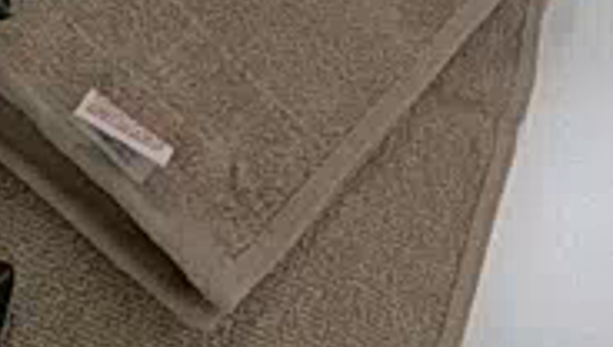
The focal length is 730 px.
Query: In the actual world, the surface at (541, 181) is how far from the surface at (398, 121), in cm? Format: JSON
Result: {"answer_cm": 7}
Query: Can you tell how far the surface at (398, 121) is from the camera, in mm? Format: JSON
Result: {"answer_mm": 251}
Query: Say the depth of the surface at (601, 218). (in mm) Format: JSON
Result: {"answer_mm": 290}
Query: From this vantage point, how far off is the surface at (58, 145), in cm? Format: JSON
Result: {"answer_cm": 20}
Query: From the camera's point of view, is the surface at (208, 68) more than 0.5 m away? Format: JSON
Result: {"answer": false}
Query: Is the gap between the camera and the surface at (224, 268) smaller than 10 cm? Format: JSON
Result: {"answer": false}
